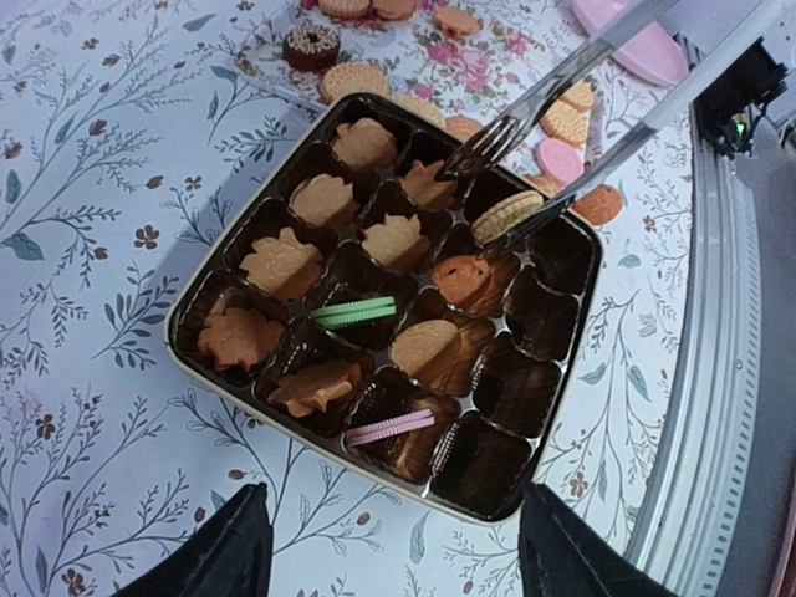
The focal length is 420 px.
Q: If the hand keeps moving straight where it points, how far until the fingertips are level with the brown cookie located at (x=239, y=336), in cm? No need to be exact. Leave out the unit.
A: 10
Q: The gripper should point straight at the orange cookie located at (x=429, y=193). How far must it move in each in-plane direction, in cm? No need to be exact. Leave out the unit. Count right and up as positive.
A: [2, 4]
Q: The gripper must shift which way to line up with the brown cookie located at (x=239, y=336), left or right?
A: left
